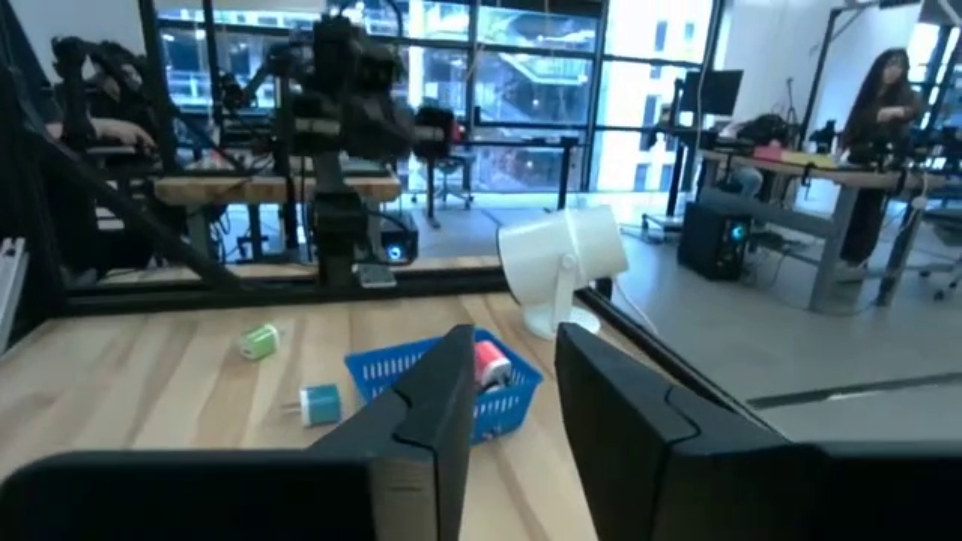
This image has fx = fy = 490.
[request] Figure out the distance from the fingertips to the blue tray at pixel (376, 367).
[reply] 38.0 cm
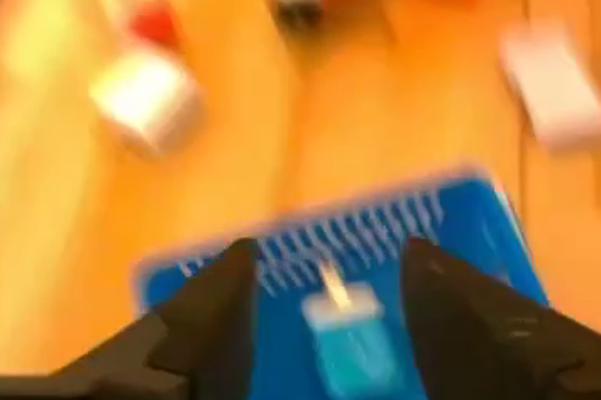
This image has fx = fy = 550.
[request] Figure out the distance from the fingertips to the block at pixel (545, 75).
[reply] 24.1 cm
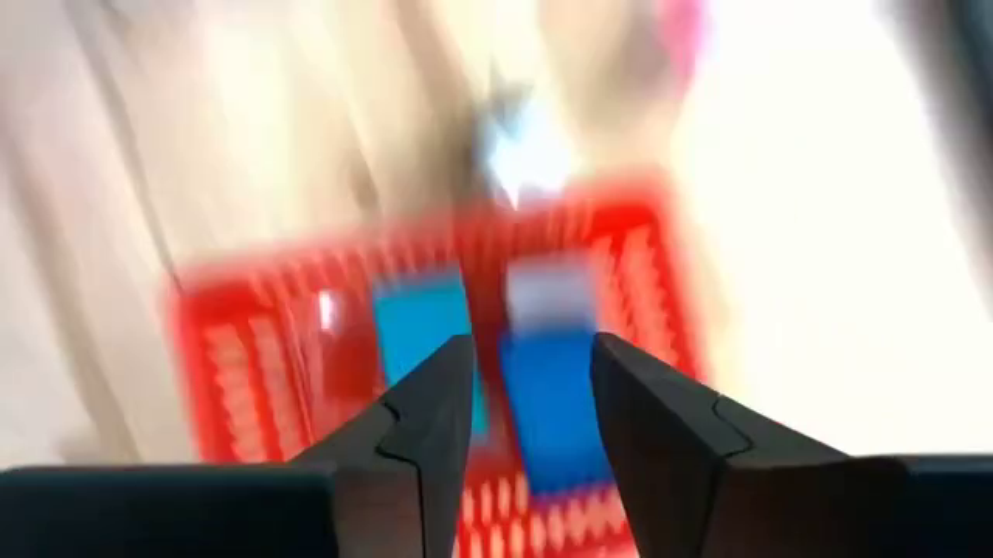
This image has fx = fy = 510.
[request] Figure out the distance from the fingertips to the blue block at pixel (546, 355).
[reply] 8.1 cm
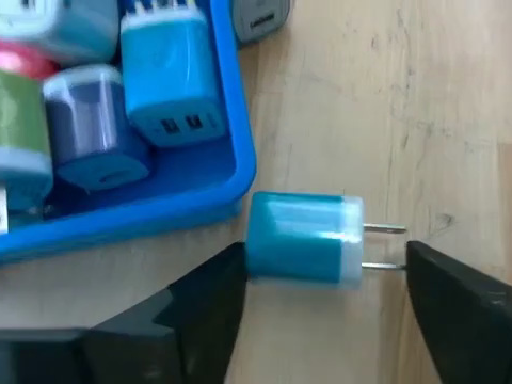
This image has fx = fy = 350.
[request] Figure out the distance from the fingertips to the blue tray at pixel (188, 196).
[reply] 4.9 cm
